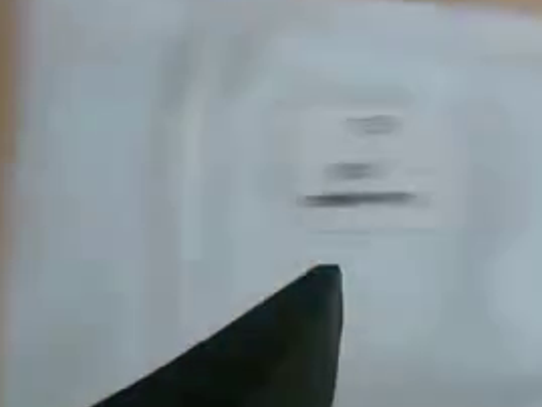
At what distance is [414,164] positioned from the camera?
0.643ft

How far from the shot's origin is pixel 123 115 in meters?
0.17

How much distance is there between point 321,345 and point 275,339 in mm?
15

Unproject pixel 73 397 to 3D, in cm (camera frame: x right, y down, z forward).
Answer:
(-4.4, 4.5, 16.6)

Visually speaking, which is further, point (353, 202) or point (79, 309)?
point (353, 202)

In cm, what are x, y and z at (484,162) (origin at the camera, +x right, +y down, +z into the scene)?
(7.0, -1.3, 20.4)

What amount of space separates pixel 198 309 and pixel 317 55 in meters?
0.08

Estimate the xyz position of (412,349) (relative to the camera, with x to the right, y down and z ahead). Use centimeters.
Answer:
(4.2, 4.3, 19.1)

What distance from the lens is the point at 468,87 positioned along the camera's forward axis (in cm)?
20.4

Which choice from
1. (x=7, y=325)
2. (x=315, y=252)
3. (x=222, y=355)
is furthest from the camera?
(x=315, y=252)

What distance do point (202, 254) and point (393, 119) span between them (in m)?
0.07

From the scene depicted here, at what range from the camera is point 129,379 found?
0.17 m

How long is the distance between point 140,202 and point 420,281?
0.271ft

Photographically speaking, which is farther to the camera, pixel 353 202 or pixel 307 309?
pixel 353 202

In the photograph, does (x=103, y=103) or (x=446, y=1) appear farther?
(x=446, y=1)

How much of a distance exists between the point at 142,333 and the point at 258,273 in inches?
1.27

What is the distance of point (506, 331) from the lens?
0.20m

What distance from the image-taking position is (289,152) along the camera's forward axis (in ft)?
0.61

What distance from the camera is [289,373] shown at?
0.08 m

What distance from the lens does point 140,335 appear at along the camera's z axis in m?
0.17

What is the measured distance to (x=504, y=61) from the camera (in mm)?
209

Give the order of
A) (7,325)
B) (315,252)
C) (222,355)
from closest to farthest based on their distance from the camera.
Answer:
1. (222,355)
2. (7,325)
3. (315,252)

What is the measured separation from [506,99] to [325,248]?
0.08 m
